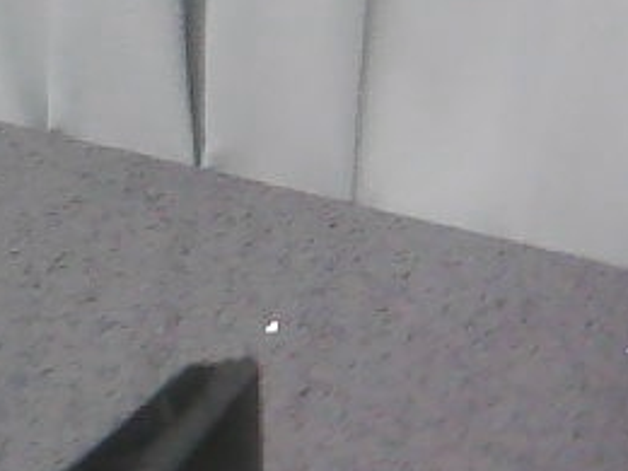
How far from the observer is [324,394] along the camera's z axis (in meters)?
0.56

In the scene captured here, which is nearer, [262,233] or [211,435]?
[211,435]

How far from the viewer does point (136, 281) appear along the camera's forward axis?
23.80 inches

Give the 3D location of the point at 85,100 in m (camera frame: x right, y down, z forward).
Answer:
(-0.125, -0.076, 0.684)

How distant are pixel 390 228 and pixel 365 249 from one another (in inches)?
1.05

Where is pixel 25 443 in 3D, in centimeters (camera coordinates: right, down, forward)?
(-11.5, 8.4, 51.5)

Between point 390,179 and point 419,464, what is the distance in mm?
204

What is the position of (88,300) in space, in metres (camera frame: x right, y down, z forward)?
(-0.105, 0.030, 0.589)

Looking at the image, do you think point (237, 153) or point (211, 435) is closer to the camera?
point (211, 435)

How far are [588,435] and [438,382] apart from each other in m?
0.07

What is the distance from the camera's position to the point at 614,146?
2.039ft

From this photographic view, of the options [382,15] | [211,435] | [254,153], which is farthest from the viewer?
[254,153]

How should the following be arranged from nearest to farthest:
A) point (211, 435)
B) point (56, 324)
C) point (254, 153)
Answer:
point (211, 435) < point (56, 324) < point (254, 153)

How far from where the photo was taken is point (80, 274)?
605mm

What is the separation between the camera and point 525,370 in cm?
58.0

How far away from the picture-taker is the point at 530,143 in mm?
638

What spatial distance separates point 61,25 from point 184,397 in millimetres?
576

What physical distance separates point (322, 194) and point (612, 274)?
17.1cm

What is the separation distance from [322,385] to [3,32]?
27.9 centimetres

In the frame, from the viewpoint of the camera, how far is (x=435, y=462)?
0.53 metres

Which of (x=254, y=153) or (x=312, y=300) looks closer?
(x=312, y=300)

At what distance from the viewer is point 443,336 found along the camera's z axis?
1.952 feet

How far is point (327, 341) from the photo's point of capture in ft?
1.91
